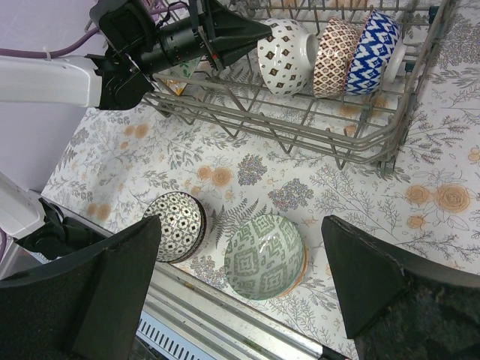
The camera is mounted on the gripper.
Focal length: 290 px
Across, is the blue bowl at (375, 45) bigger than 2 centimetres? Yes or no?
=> yes
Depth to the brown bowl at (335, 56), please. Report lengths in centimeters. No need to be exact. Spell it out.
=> thirty-nine centimetres
